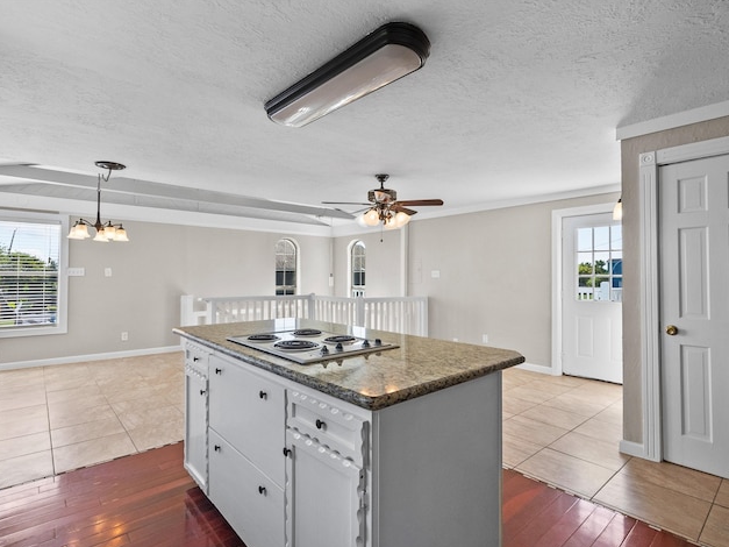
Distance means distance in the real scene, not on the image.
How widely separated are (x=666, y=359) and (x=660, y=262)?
2.21ft

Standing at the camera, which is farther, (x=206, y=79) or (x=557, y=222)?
(x=557, y=222)

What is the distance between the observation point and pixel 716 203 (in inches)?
97.6

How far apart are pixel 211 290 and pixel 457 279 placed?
14.0ft

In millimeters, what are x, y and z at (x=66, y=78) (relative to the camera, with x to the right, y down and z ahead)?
(-1641, -1075, 2133)

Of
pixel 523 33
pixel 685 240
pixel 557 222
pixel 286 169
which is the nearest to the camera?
pixel 523 33

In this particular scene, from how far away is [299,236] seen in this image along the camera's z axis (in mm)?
8093

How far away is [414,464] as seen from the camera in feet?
4.25

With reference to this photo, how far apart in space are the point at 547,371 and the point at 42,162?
6.08m

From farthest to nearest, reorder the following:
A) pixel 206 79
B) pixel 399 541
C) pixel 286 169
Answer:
pixel 286 169 → pixel 206 79 → pixel 399 541

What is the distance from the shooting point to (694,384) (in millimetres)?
2563

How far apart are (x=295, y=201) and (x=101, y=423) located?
3675 mm

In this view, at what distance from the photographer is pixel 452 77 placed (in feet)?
6.95

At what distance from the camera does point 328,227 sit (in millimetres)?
8449

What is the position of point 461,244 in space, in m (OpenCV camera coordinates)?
(1.50, -0.44, 5.99)

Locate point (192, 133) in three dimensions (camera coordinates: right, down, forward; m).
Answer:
(-1.32, -1.08, 2.97)

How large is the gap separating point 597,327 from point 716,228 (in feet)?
7.96

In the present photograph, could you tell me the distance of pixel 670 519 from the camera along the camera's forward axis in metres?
2.06

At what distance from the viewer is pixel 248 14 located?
5.25ft

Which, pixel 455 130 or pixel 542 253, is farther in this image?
pixel 542 253

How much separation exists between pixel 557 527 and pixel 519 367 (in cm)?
344

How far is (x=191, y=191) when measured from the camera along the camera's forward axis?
5.78m
